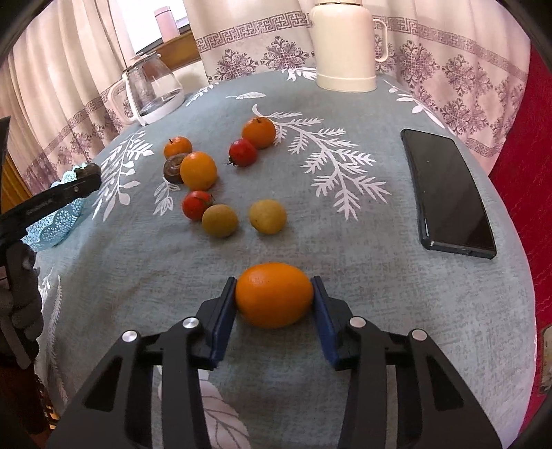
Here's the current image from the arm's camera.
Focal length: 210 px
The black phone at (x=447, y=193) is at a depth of 137 millimetres.
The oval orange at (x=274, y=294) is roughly 40 millimetres across.
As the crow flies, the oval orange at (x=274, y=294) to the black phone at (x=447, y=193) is 166 millimetres.
